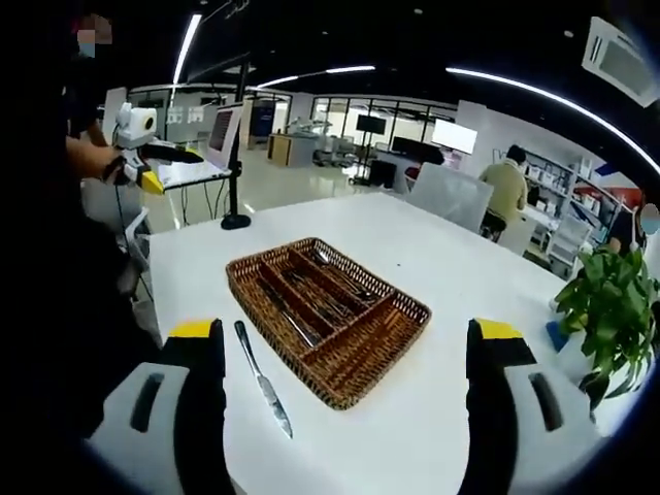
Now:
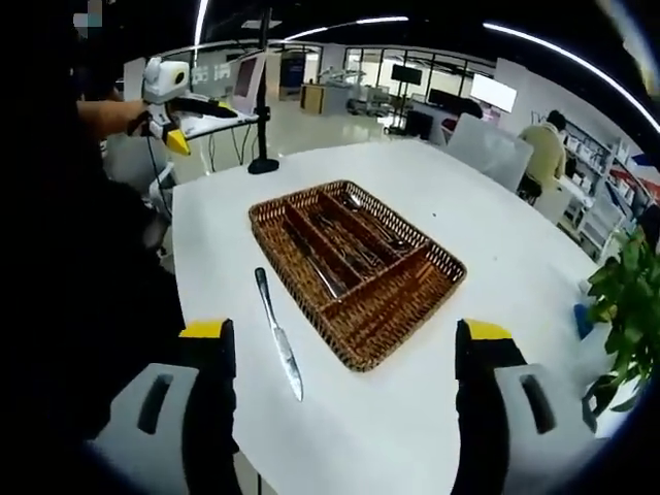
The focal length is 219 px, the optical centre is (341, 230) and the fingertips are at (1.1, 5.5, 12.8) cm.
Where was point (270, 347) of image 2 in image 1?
[255, 393]
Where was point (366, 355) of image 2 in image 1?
[346, 394]
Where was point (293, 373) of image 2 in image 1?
[280, 415]
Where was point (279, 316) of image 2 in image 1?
[262, 365]
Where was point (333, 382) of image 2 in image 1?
[317, 421]
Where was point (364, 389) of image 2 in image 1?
[346, 425]
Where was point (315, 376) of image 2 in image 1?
[300, 417]
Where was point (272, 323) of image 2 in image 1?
[255, 372]
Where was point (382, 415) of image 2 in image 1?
[367, 445]
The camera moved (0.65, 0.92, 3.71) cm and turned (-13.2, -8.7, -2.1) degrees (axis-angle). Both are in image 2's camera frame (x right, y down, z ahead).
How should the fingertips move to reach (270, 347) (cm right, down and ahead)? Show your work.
Match in image 1: (255, 393)
Lens distortion: too large to triangulate
Depth ≈ 24.8 cm
Right of the camera ≈ -9.3 cm
Down from the camera ≈ 15.4 cm
From the fingertips = (right, down, depth) − fingertips = (-9.3, 15.4, 24.8) − (1.1, 5.5, 12.8) = (-10.4, 9.9, 12.0) cm
Is that point where the fingertips would close? no
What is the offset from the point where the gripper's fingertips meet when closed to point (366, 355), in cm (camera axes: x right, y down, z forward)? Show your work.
Match in image 1: (346, 394)
Lens distortion: too large to triangulate
Depth ≈ 25.8 cm
Right of the camera ≈ 3.4 cm
Down from the camera ≈ 16.8 cm
From the fingertips = (right, down, depth) − fingertips = (3.4, 16.8, 25.8) − (1.1, 5.5, 12.8) = (2.3, 11.3, 13.0) cm
Is that point where the fingertips would close? no
